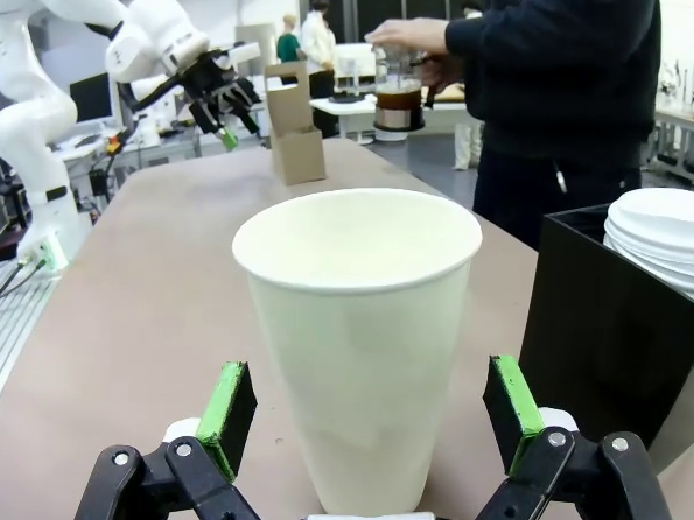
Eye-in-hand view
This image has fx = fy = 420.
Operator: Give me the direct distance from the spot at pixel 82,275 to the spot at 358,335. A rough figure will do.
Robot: 52 centimeters
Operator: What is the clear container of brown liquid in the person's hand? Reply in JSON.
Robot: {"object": "glass coffee pot"}
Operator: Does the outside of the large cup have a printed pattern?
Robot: No, its outside is plain white with no printed pattern.
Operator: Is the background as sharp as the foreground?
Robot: No, the background looks softer and blurrier than the foreground.
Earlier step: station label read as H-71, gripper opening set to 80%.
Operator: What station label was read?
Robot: H-71
